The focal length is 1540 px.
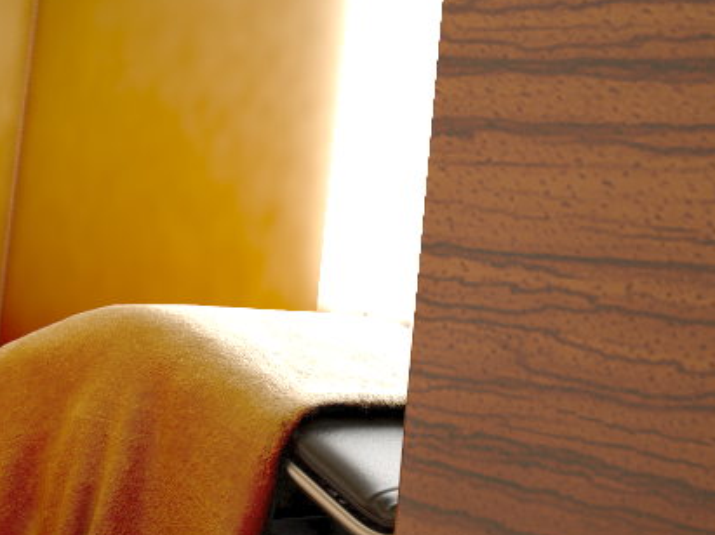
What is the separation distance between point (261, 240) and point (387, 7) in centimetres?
88

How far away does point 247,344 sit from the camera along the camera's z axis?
227cm

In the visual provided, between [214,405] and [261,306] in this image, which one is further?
[261,306]

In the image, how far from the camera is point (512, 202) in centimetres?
24

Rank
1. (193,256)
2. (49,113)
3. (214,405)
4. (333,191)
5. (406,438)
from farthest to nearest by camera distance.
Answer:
1. (49,113)
2. (193,256)
3. (333,191)
4. (214,405)
5. (406,438)

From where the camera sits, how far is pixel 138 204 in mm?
5266

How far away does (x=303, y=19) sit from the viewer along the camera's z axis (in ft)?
15.7

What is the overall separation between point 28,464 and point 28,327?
3256mm

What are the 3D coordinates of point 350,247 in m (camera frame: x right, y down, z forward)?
(-0.02, -0.06, 4.48)

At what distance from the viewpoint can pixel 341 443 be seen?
83.7 inches

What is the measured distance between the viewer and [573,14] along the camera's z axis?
0.76 feet

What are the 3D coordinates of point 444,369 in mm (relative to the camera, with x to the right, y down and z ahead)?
(13, 15, 246)

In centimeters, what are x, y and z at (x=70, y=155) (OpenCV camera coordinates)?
(-104, -40, 553)

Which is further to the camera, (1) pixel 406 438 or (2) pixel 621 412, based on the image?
(1) pixel 406 438

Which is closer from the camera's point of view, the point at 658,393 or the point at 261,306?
the point at 658,393

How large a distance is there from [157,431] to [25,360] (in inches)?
13.2

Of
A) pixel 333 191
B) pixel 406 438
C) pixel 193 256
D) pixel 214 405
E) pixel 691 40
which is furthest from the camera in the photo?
pixel 193 256

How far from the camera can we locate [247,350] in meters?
2.25

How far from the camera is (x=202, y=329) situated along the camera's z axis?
2.28 meters

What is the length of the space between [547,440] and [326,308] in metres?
4.33

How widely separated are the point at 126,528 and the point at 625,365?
2.08 metres

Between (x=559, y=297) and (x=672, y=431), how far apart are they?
0.08 feet

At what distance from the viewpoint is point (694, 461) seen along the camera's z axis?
0.22 metres
